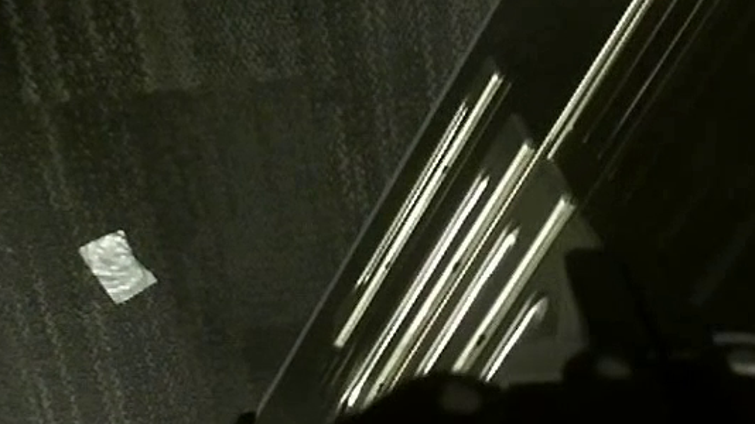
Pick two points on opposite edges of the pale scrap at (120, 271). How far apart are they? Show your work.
Actual size ~ 6.8 cm
Opposite edges: (96, 238), (138, 296)
Size in pixels = sqrt((138 - 96)**2 + (296 - 238)**2) = 72 px
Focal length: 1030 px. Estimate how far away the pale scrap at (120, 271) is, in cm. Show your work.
Depth = focal length * actual size / size in pixels = 1030 * 6.8 / 72 = 97.3 cm
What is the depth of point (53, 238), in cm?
99.9
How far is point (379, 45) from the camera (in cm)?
95.7
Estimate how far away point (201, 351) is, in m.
1.06
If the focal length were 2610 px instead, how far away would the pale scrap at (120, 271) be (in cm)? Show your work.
Depth = focal length * actual size / size in pixels = 2610 * 6.8 / 72 = 246.5 cm
